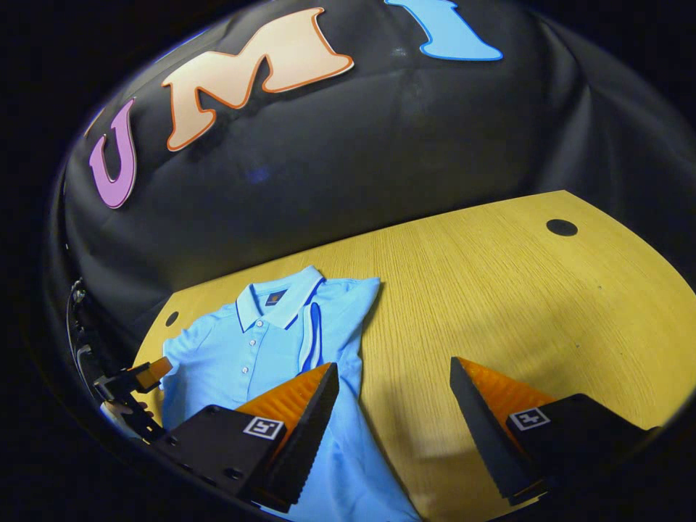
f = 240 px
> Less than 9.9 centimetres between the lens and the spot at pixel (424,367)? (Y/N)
N
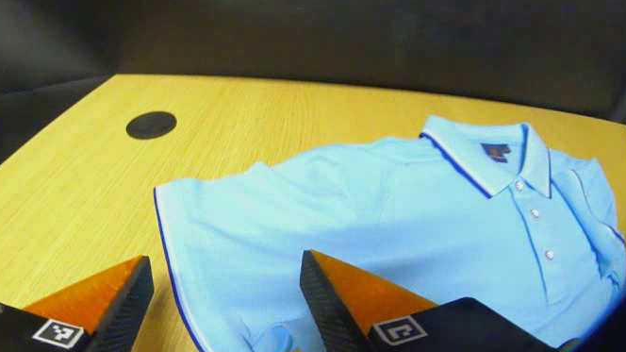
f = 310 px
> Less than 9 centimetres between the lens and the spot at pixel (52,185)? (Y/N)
N
